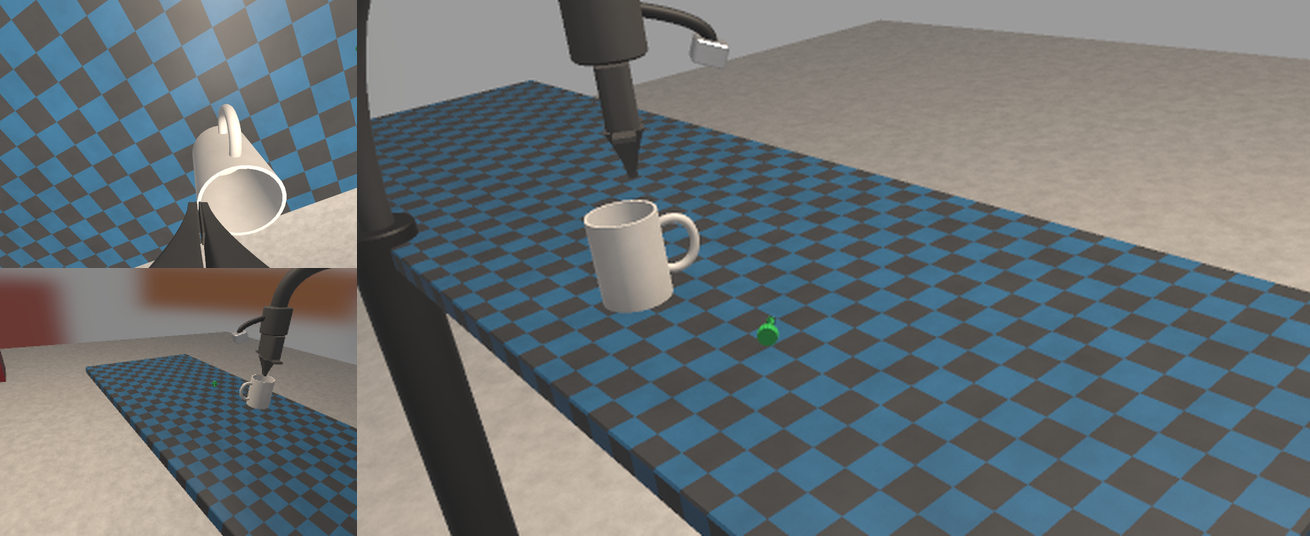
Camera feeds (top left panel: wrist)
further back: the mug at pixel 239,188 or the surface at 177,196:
The surface at 177,196.
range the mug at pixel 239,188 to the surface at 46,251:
0.341 m.
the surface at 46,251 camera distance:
0.316 m.
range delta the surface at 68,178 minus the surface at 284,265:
-1.259 m.
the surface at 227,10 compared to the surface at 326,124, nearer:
The surface at 227,10.
